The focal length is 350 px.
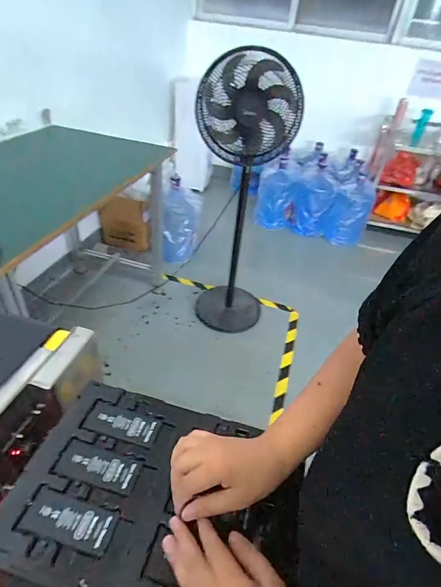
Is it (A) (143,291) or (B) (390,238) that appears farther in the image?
(B) (390,238)

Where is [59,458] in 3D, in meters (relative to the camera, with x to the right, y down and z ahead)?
(-0.201, 0.206, 0.436)

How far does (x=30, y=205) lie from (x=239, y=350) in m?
1.239

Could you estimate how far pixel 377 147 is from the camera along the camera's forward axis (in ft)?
7.956

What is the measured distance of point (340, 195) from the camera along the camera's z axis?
2.169 metres

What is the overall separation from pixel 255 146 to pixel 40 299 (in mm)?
1006

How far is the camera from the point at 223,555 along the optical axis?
33.6 centimetres

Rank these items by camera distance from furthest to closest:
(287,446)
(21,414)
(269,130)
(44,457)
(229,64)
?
(269,130), (229,64), (21,414), (44,457), (287,446)

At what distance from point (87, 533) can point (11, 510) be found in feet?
0.294

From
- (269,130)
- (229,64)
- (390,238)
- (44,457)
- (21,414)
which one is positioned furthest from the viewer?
(390,238)

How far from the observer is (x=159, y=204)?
1.813 meters

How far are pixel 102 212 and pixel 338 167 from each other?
1.534m

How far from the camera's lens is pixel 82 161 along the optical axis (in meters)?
1.518

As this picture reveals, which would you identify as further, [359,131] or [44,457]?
[359,131]

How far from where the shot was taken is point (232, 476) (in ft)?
1.208

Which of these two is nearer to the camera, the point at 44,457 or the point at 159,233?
the point at 44,457

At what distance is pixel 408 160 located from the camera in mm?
2205

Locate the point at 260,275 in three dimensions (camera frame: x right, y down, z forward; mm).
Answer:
(298, -132, 2617)

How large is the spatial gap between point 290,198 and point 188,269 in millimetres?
842

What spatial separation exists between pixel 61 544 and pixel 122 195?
1.718 metres

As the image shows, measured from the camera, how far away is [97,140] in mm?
1399

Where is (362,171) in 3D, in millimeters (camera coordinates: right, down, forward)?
(963, -830, 2366)

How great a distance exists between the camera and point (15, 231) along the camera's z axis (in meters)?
1.799
